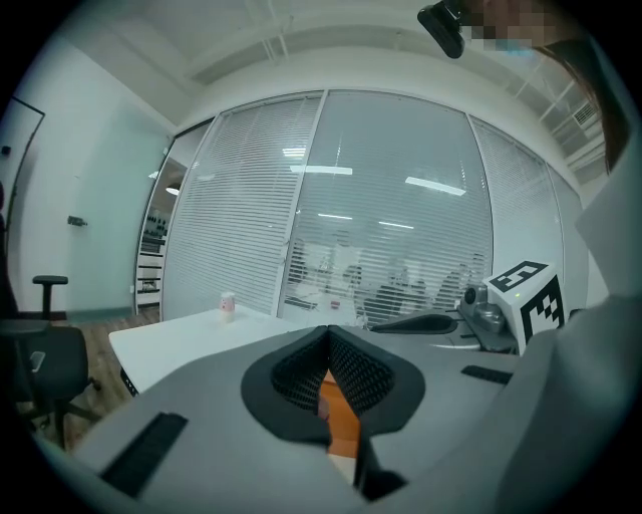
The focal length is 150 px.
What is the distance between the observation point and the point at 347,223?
2.292 feet

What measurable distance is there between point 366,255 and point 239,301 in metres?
0.702

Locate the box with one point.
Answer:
(343, 427)

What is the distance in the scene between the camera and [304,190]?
74.8 centimetres

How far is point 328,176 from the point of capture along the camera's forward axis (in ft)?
2.420

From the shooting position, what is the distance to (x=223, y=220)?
821 millimetres

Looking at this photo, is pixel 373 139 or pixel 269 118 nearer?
pixel 373 139

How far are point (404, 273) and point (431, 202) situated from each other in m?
0.388

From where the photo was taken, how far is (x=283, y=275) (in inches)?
27.83

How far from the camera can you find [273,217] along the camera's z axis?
762 millimetres

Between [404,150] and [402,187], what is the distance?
0.254m

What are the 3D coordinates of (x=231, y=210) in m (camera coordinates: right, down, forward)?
(-0.562, -0.273, 0.819)

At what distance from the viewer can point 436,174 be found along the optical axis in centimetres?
64.5

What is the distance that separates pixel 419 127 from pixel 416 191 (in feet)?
1.623

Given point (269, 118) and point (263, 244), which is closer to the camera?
point (263, 244)

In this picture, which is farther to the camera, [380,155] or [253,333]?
[380,155]

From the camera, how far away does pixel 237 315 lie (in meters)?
0.581

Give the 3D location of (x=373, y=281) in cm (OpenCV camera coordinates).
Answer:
(22.4, 11.9, 65.4)
